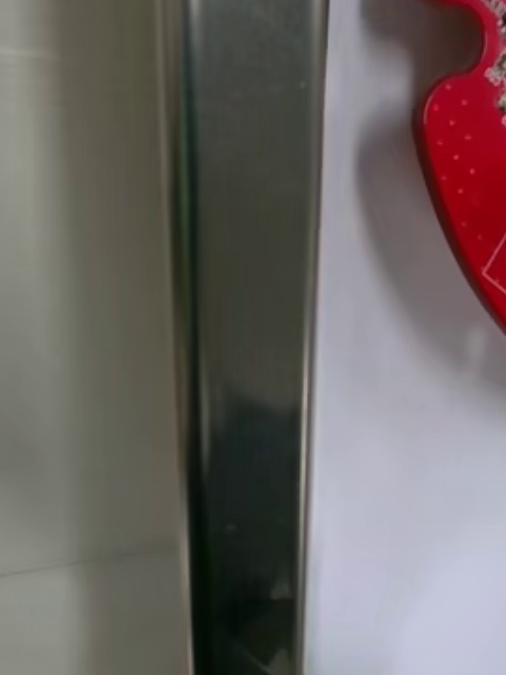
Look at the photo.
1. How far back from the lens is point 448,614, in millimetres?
136 millimetres
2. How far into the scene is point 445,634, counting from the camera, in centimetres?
13.7 centimetres
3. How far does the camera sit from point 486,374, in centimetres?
12.2 centimetres
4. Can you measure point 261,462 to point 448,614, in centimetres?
8.1 centimetres
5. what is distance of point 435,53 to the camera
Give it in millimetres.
103 millimetres
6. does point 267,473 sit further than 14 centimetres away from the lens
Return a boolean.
false
